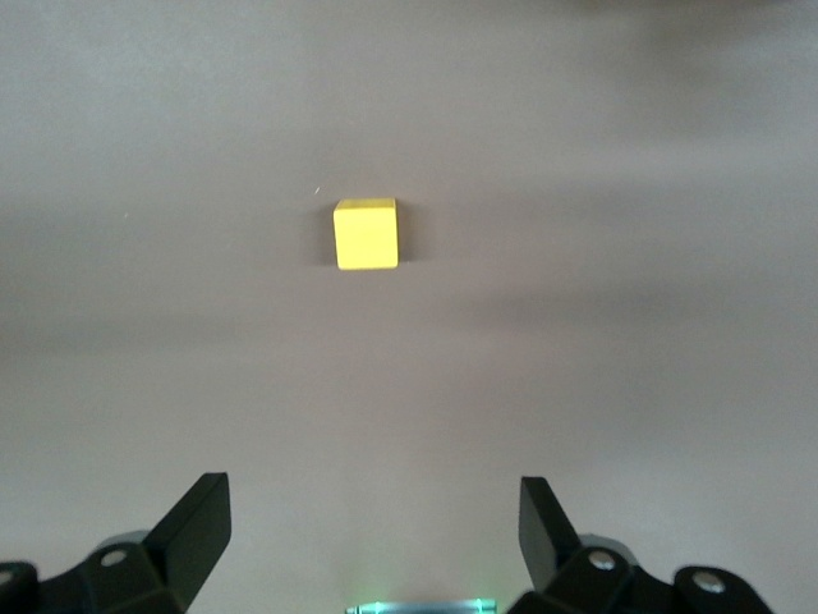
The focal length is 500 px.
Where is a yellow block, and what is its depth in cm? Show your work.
Pixel: (364, 220)
Endpoints: (336, 235), (397, 232)
Size in pixels = sqrt((397 - 336)^2 + (235 - 232)^2) = 61 px
Physical size ≈ 4.9 cm
Distance from the camera = focal length * physical size / size in pixels = 500 * 4.9 / 61 = 40.2 cm
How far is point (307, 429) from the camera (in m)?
0.526
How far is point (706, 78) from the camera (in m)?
0.407
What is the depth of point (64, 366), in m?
0.493
